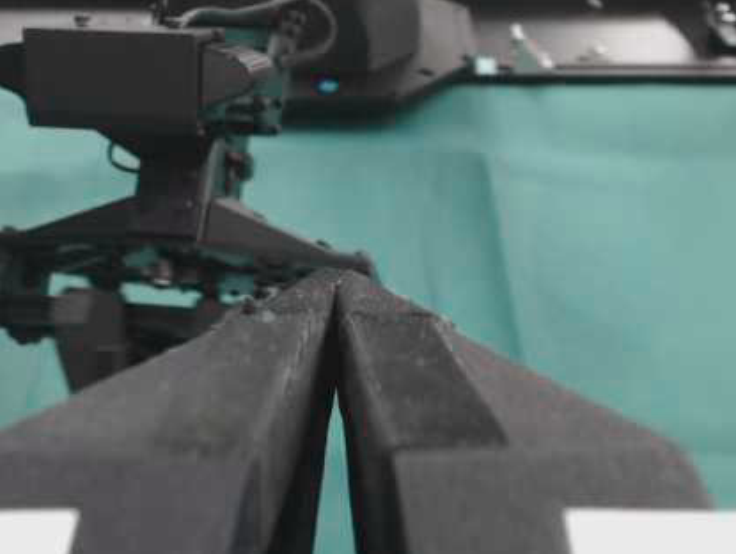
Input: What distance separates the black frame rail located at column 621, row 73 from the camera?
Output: Close to 70.5 cm.
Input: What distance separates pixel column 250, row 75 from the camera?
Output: Close to 34.0 cm.
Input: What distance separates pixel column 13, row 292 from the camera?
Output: Close to 36.1 cm.
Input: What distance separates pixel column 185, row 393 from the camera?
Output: Close to 7.3 cm.
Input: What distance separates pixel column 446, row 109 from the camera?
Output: Close to 67.2 cm.
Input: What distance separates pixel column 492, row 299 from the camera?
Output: Close to 54.2 cm.
